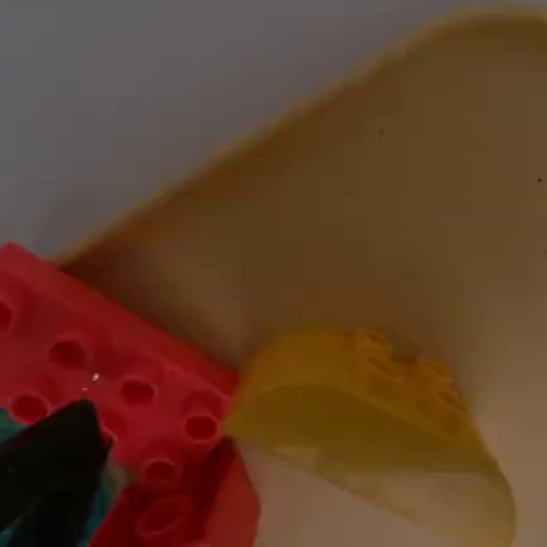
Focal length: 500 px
axial distance tip to the red brick seen at <80, 350>:
0.017 meters
vertical aim offset for the tray seen at <452, 188>, gripper frame:
up 0.032 meters
the red brick seen at <80, 350> L-R distance from jaws:
left 0.056 meters
the tray seen at <452, 188> left or right of hand:
right
end effector tip to the yellow block seen at <361, 413> distance:
0.007 meters
